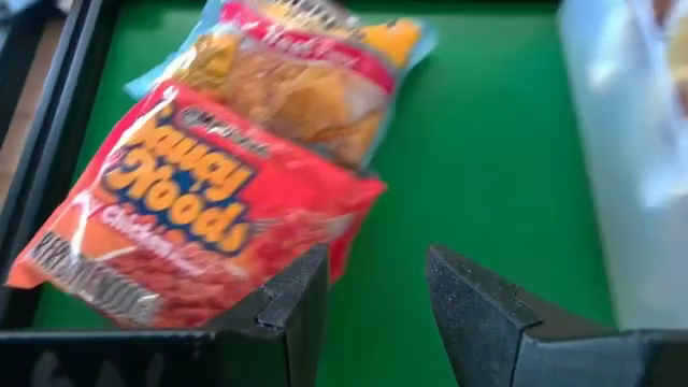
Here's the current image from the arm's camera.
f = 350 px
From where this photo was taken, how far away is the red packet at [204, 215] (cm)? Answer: 16.1 centimeters
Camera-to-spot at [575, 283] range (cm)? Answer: 19.3 centimeters
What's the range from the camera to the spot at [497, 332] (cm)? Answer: 6.4 centimeters
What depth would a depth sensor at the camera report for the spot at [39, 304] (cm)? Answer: 19.6 centimeters
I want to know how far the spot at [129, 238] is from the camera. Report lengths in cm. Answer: 15.9 centimeters
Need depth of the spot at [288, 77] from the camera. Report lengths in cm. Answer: 18.3 centimeters
